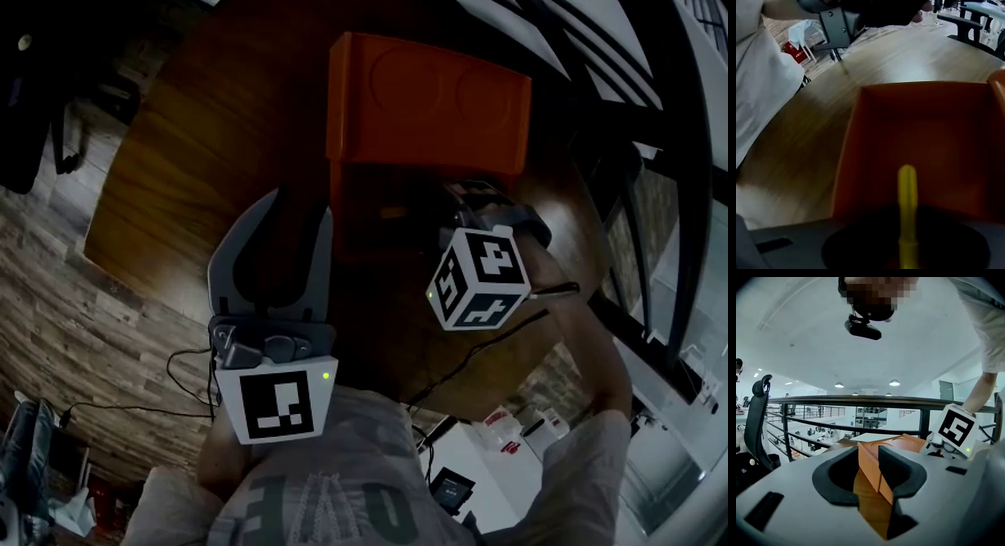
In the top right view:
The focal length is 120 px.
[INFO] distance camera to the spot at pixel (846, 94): 7.7 inches
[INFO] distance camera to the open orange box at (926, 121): 4.8 inches
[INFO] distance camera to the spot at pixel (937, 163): 3.8 inches
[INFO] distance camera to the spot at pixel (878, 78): 7.5 inches
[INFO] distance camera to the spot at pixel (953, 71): 6.1 inches
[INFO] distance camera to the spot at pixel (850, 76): 8.6 inches
